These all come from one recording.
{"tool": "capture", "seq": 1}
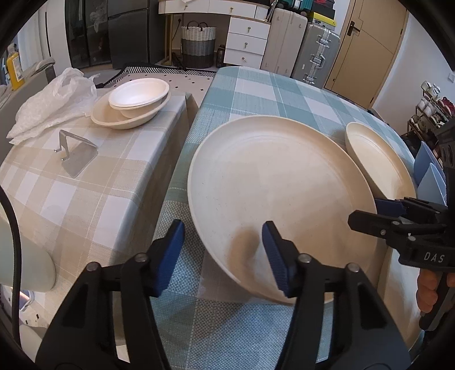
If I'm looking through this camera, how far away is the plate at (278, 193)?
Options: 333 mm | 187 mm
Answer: 187 mm
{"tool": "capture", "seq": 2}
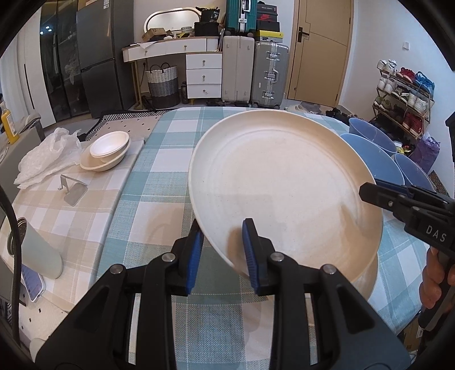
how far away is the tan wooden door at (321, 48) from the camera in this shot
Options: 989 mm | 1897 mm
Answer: 1897 mm
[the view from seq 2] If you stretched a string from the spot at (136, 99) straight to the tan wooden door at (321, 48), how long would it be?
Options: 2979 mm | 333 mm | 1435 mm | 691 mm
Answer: 2979 mm
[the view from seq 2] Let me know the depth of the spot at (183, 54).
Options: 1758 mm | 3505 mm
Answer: 1758 mm
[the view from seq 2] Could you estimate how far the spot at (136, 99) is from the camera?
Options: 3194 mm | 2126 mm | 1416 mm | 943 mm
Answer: 2126 mm
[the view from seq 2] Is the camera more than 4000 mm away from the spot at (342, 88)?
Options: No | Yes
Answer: No
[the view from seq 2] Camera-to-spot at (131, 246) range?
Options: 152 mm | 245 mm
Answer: 245 mm
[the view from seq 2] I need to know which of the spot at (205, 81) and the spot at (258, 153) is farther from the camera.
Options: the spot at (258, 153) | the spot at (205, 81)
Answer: the spot at (205, 81)
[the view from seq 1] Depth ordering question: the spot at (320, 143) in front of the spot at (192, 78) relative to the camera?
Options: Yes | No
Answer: Yes
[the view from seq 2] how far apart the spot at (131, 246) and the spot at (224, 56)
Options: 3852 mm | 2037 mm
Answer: 2037 mm
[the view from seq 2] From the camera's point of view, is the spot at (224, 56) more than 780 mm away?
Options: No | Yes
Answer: Yes
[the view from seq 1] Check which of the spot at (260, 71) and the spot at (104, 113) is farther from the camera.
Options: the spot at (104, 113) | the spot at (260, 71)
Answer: the spot at (260, 71)
